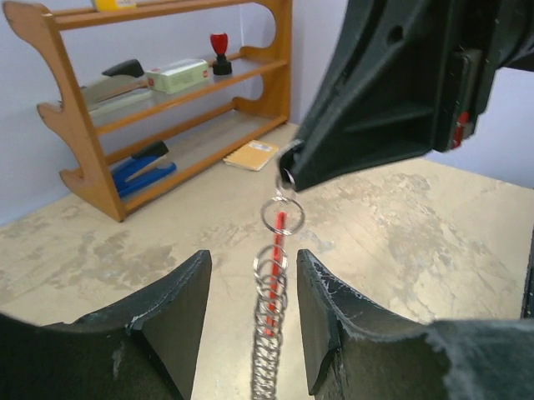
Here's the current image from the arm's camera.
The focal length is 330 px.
**What distance along the pointing axis separates the jaws from the wooden rack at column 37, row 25 in centimeters? Format: JSON**
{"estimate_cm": 31.7}

**The wooden rack - right of the hand or not? Format: JSON**
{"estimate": false}

